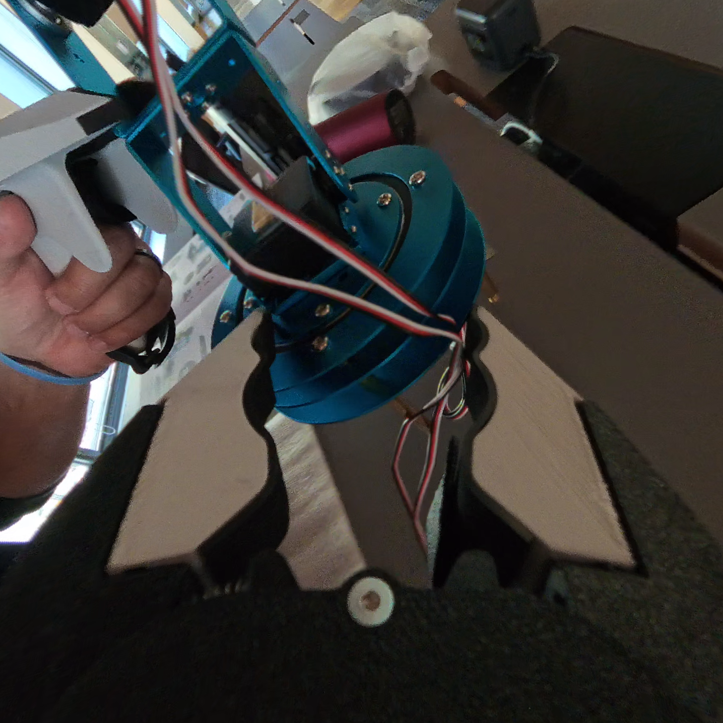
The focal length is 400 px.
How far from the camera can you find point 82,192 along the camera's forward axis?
0.199 m

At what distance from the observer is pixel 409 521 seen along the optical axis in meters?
0.255

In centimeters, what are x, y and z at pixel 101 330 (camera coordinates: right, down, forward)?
(-14.5, -1.7, 23.0)

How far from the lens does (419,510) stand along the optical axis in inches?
9.99

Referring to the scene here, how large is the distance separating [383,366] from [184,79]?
0.385 feet

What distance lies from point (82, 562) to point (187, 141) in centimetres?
12.4

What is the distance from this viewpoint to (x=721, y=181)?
8.98 inches

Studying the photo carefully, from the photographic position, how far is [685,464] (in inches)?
7.31

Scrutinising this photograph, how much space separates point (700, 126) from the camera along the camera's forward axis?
25.0 cm

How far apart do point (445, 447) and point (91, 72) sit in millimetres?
251

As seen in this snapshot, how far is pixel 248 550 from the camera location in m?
0.071

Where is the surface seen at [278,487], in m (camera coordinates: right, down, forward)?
(-0.015, 0.023, 0.074)

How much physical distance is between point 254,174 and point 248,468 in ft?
0.391

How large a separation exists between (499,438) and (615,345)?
0.191m

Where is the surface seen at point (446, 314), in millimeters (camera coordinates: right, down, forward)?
(28, -15, 129)

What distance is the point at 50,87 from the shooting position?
374.5 cm

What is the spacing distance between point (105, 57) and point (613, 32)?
4774 mm

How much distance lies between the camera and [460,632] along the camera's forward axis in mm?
49
